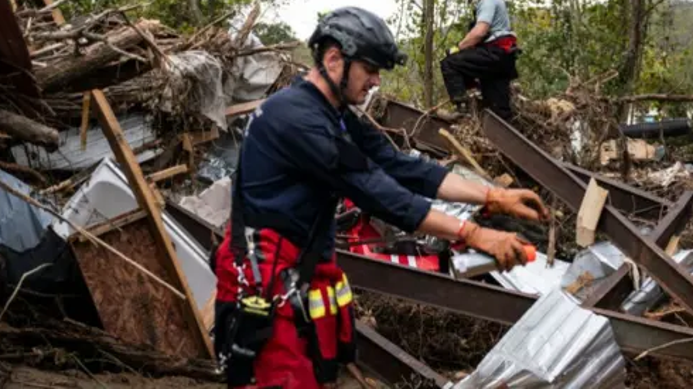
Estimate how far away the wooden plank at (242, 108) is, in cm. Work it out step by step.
Opposite edges: (225, 109), (263, 101)
True span ≈ 36.2 cm
Apparent span = √((263 − 225)² + (109 − 101)²) = 39 px
Focal length ≈ 840 px
Depth = focal length × true span ÷ apparent span = 840 × 36.2 ÷ 39 = 779.7 cm
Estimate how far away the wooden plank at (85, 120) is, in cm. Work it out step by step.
Opposite edges: (87, 91), (81, 149)
True span ≈ 33.2 cm
Apparent span = √((87 − 81)² + (149 − 91)²) = 58 px
Depth = focal length × true span ÷ apparent span = 840 × 33.2 ÷ 58 = 480.8 cm
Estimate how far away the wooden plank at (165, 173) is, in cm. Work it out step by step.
Opposite edges: (149, 179), (187, 166)
True span ≈ 32.8 cm
Apparent span = √((187 − 149)² + (179 − 166)²) = 40 px
Depth = focal length × true span ÷ apparent span = 840 × 32.8 ÷ 40 = 688.8 cm
